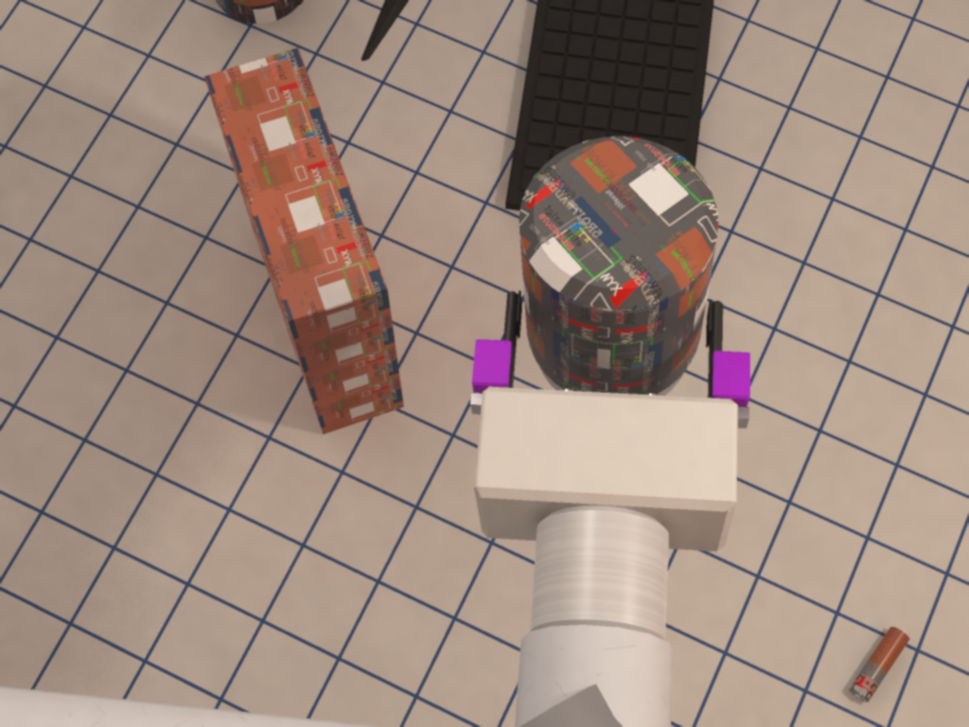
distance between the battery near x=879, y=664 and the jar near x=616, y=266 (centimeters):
47.6
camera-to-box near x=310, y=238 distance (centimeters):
86.7
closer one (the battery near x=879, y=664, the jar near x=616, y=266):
jar
